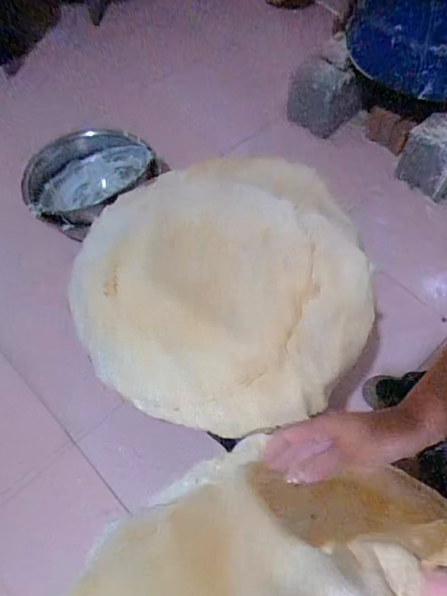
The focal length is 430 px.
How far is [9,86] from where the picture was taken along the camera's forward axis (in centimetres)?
124.0

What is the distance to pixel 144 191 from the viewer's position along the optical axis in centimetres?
85.1

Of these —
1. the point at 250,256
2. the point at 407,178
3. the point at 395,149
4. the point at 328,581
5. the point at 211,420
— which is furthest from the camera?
the point at 395,149

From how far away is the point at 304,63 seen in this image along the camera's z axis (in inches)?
50.64

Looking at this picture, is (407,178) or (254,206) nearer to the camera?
(254,206)

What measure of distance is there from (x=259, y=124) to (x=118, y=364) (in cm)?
109.6

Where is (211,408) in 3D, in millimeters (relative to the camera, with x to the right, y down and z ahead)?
(-17, 166, 636)

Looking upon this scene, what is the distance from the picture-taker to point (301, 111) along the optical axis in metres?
1.474

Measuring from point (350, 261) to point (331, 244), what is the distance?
44 millimetres

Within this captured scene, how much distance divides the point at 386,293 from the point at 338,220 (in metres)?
0.563

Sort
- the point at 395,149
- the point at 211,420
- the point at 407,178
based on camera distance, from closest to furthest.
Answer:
the point at 211,420 < the point at 407,178 < the point at 395,149

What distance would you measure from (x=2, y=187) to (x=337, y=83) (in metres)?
1.076

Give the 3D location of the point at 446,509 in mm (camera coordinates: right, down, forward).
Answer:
(301, 285, 550)

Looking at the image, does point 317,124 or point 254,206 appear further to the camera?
point 317,124

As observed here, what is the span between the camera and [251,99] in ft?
4.432

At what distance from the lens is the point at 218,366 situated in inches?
26.11

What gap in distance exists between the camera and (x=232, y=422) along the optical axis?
0.637 metres

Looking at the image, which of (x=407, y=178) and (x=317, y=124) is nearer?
(x=407, y=178)

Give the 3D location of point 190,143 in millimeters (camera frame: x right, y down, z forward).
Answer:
(-108, -516, 1509)

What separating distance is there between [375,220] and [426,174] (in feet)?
0.664

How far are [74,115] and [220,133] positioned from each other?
459mm

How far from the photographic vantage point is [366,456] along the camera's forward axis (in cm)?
37.0

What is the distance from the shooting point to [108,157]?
4.536 feet
